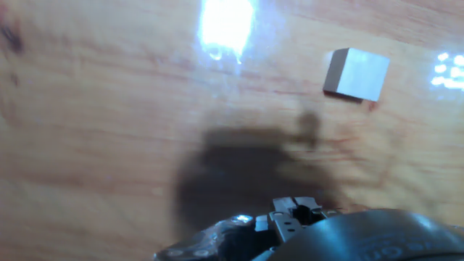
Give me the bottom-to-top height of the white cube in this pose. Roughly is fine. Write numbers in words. Five centimetres
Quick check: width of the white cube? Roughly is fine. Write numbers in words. Six centimetres
